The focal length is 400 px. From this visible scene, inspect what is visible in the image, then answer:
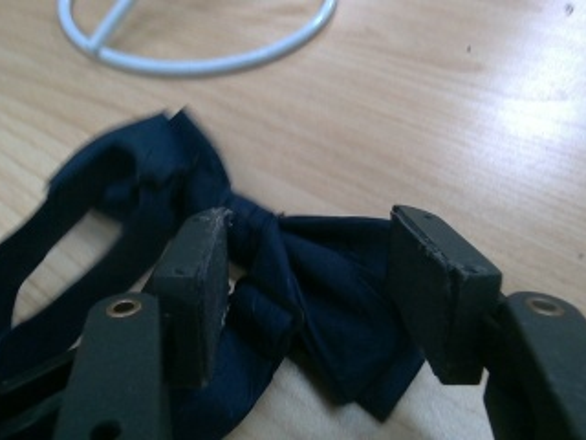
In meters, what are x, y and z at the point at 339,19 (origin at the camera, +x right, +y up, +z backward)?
(0.022, 0.093, -0.186)

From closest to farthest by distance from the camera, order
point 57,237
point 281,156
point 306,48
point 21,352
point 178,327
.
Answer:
point 178,327
point 21,352
point 57,237
point 281,156
point 306,48

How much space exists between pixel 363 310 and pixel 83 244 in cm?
7.7

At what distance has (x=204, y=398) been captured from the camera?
8.2 centimetres

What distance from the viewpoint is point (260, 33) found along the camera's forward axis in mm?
177

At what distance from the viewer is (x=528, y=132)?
0.489 feet

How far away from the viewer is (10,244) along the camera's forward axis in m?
0.111

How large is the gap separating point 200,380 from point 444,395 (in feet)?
0.205

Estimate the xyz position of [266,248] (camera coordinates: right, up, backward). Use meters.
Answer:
(-0.007, -0.007, -0.097)

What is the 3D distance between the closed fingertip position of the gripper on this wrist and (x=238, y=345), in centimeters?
3.5

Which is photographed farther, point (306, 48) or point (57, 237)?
point (306, 48)

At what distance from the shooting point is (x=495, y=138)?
0.483 feet

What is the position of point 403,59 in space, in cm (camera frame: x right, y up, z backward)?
(4.7, 6.8, -17.1)

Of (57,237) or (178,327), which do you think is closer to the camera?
(178,327)

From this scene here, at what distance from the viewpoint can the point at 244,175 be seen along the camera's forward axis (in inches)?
5.33

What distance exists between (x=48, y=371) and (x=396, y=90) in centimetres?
14.8

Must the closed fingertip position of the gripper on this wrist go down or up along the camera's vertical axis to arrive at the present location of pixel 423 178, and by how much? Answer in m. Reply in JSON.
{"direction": "up", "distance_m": 0.020}

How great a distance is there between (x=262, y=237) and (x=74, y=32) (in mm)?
144

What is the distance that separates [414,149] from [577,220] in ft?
0.182

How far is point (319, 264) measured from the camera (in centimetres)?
9.7

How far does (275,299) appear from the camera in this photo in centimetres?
9.1

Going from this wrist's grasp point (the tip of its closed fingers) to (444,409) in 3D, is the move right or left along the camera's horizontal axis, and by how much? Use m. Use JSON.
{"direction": "right", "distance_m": 0.033}

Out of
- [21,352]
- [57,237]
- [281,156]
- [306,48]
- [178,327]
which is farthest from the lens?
[306,48]

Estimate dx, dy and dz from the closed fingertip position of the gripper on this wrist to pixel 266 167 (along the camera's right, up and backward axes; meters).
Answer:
(-0.014, 0.024, -0.025)

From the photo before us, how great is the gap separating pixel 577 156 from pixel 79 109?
0.185m

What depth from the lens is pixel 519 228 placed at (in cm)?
12.7
